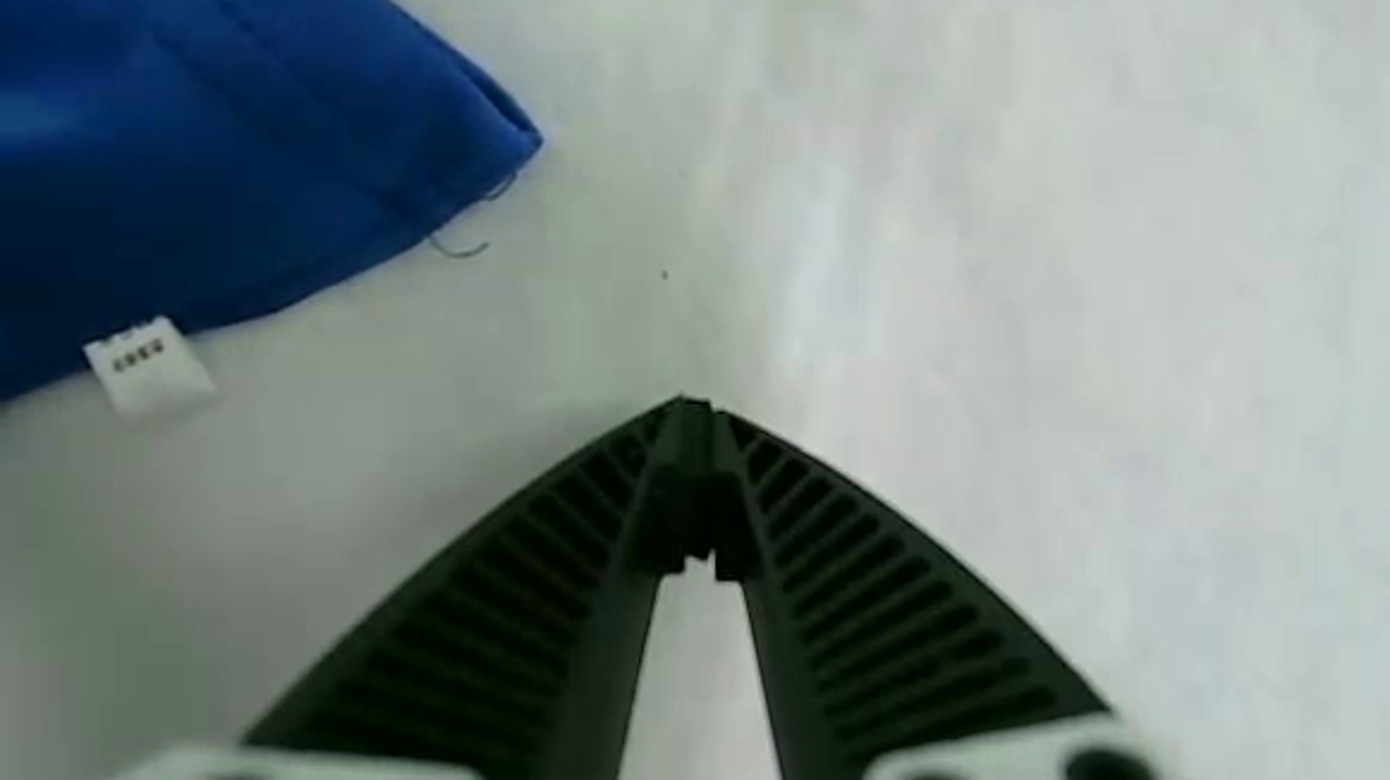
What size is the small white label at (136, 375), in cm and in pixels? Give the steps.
True size ≈ 1.3 cm
Edges: (106, 388), (193, 353)
Apparent size = √((193 − 106)² + (388 − 353)²) = 94 px
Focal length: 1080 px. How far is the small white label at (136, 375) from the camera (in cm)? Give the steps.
Depth = focal length × true size / apparent size = 1080 × 1.3 / 94 = 14.9 cm
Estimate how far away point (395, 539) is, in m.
0.14
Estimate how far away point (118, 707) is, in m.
0.15
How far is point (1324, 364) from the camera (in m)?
0.13
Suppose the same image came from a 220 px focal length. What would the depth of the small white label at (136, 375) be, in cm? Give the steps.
Depth = focal length × true size / apparent size = 220 × 1.3 / 94 = 3.0 cm
